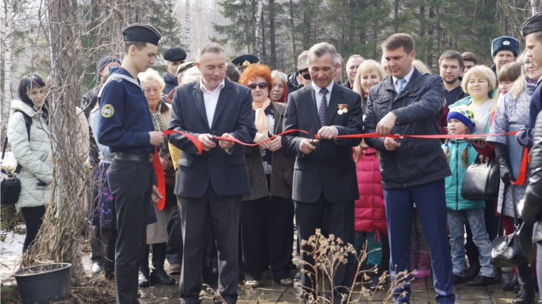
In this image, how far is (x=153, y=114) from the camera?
19.5 feet

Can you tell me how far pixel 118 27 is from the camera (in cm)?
600

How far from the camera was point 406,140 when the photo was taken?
469 centimetres

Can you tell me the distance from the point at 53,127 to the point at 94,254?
2.01m

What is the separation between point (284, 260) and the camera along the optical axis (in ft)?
20.0

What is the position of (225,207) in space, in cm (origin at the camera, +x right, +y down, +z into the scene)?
(-38, 47, 483)

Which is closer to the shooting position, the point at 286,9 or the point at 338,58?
the point at 338,58

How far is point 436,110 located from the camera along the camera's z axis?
15.2 ft

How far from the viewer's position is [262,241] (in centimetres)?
659

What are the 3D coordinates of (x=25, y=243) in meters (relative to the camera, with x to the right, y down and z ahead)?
(-2.57, 0.96, 5.94)

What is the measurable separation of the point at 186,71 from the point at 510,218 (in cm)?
358

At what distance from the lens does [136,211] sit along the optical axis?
4551 mm

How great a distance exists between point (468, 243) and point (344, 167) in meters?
2.13

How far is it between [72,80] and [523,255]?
4.06 meters

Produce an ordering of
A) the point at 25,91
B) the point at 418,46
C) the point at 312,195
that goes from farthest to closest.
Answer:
the point at 418,46 → the point at 25,91 → the point at 312,195

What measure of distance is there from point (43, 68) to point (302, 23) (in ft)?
64.3

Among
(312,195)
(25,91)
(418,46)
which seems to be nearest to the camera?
(312,195)

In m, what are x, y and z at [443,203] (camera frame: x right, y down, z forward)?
(1.43, 0.42, 4.71)

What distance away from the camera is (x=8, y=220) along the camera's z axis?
31.2 ft

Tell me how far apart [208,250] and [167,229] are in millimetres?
490

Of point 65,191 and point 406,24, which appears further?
point 406,24

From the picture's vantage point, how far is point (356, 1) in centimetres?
2483
